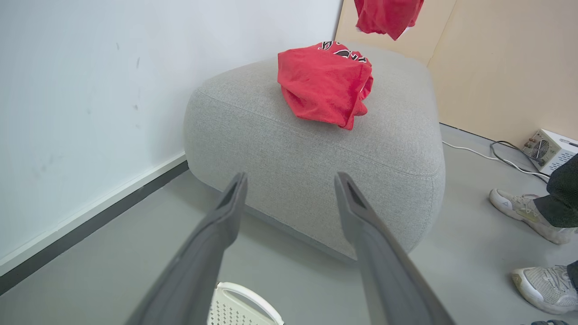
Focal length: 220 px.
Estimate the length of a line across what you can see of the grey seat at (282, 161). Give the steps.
Real span ≈ 54.0 cm
Edges: (194, 174), (441, 138)
Span in pixels = √((441 − 194)² + (174 − 138)²) = 250 px
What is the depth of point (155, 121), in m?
0.526
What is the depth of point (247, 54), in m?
0.742
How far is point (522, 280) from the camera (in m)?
0.536
